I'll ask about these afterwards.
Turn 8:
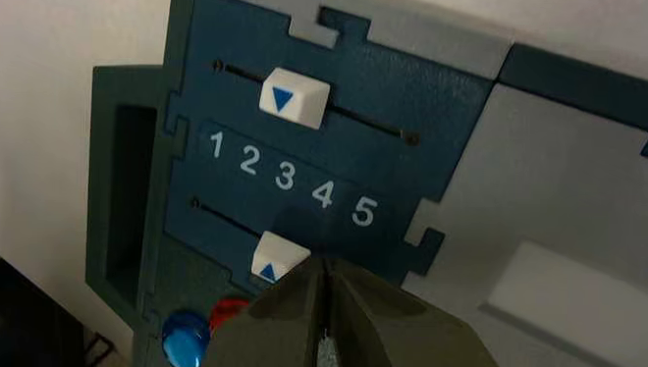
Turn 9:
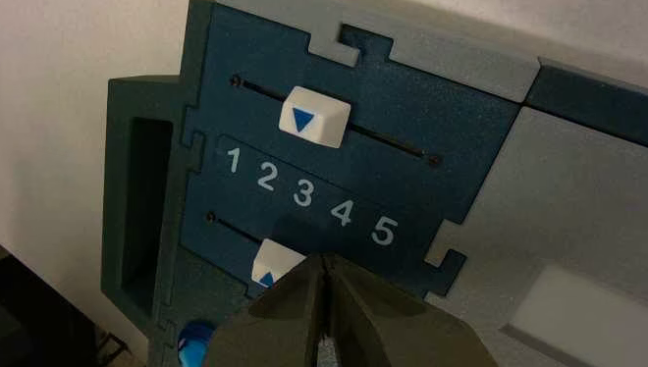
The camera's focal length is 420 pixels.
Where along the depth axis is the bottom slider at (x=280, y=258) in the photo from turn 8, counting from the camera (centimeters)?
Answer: 14.3 cm.
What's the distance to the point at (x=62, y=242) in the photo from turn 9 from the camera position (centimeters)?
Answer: 37.2 cm.
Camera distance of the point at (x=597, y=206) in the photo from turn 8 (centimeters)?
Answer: 11.2 cm.
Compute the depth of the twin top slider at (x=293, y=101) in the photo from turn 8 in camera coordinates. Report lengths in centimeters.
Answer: 12.0 cm.
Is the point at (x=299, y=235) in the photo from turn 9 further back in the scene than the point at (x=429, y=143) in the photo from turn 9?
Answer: Yes.
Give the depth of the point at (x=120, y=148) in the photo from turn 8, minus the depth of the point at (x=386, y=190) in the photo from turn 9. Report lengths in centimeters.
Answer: 4.8 cm.
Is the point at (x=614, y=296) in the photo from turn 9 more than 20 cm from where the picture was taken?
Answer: No.
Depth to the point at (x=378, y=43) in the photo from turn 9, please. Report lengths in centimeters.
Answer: 12.1 cm.
